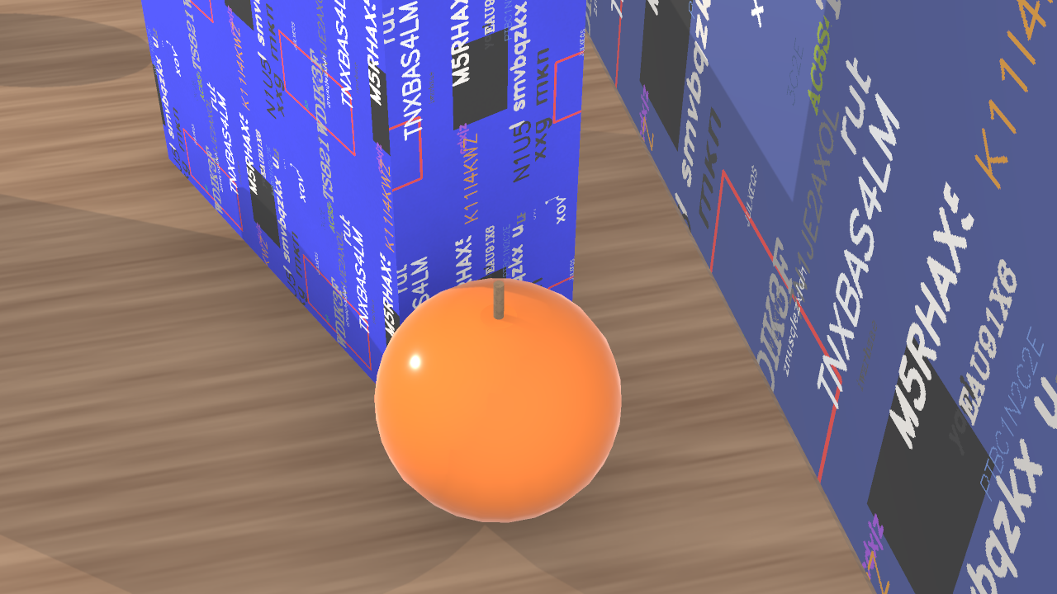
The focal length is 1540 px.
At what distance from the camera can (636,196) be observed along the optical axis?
0.491 m

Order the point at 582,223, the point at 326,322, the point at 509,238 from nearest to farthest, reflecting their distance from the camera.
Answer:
the point at 509,238
the point at 326,322
the point at 582,223

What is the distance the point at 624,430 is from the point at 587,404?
2.19 inches

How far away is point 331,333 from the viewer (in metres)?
0.439

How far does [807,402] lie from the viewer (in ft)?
1.773

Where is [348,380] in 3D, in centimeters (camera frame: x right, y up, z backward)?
(-5.0, -2.3, -42.8)

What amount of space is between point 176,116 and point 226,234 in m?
0.040

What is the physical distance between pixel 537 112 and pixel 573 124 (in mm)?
14

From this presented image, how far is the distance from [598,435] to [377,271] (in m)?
0.072

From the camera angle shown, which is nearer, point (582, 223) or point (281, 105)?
point (281, 105)

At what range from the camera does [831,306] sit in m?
0.505

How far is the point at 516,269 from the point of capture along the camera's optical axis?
411 mm

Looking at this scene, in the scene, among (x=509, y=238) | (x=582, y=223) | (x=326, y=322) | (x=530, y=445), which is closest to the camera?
(x=530, y=445)

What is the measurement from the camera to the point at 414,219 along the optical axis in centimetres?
37.6

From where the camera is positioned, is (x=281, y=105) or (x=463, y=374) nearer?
(x=463, y=374)

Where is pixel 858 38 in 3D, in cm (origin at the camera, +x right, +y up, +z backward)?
(9.7, 7.6, -45.3)

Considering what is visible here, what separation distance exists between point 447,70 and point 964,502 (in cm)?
19.5

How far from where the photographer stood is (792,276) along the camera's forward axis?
536 millimetres

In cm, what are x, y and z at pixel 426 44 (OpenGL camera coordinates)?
(-2.3, 5.7, -34.6)

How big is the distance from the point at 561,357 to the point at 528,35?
7.7cm

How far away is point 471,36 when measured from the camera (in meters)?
0.353

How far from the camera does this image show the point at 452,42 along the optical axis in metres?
0.350
